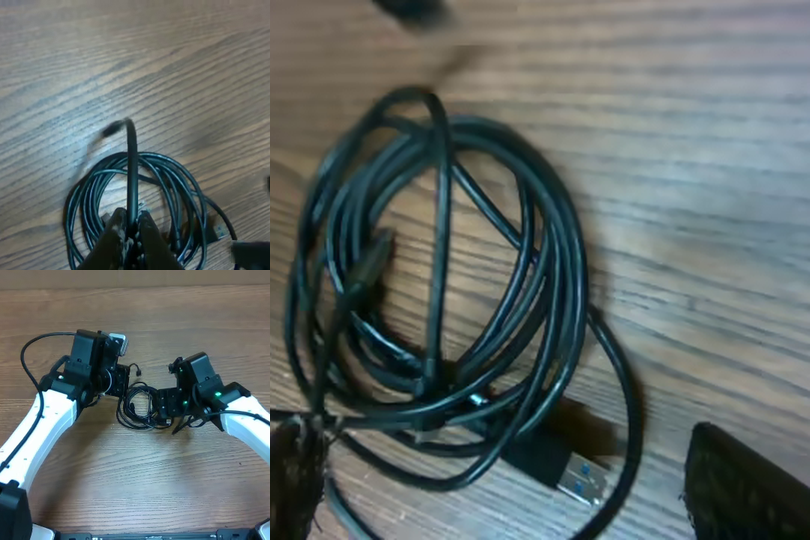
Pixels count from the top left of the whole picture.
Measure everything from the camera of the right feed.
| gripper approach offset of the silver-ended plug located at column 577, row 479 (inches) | 1.9 |
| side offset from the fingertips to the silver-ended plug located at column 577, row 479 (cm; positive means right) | +2.2 |
